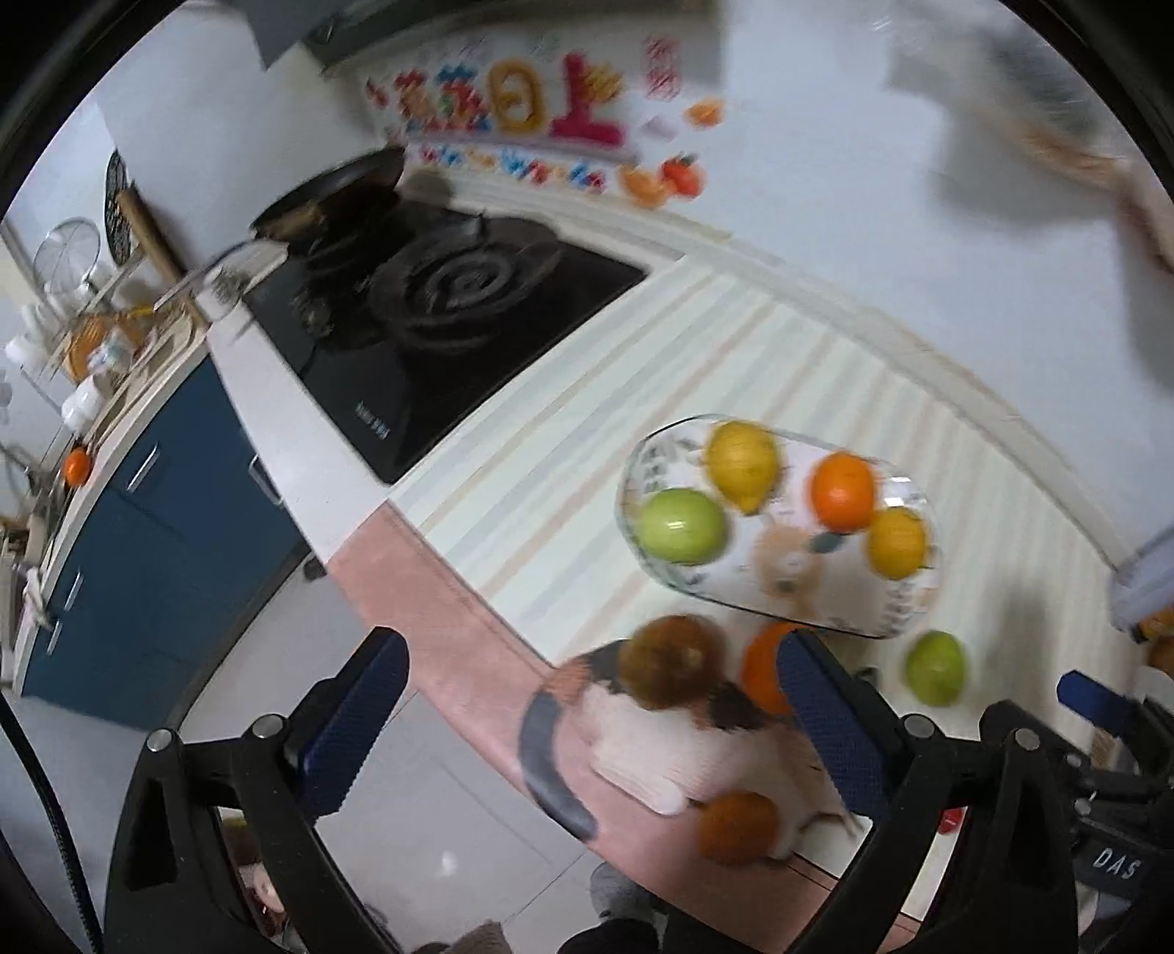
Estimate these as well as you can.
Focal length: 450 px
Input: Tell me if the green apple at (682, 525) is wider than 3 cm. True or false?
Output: True
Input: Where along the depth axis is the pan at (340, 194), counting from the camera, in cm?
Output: 48.9
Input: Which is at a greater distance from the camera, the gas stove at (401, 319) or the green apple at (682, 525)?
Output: gas stove
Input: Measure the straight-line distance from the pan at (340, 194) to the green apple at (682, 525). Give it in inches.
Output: 26.9
